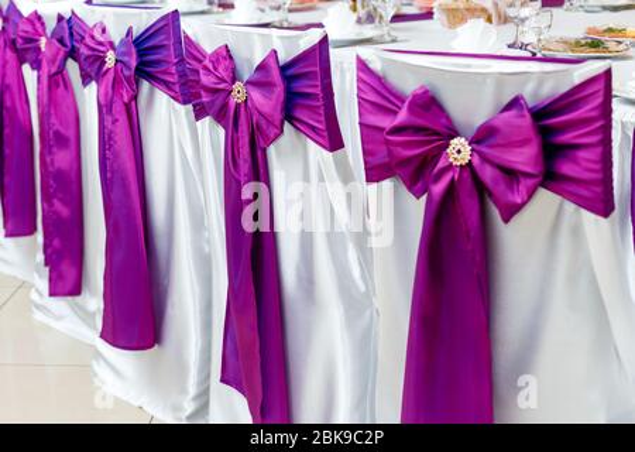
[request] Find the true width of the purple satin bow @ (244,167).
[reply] Close to 0.28 metres.
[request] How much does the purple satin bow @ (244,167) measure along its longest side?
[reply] Probably 0.80 metres.
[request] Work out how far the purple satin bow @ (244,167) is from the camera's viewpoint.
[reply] 2.94 metres from the camera.
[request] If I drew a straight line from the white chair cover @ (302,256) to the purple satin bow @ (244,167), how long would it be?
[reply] I'd say 0.23 metres.
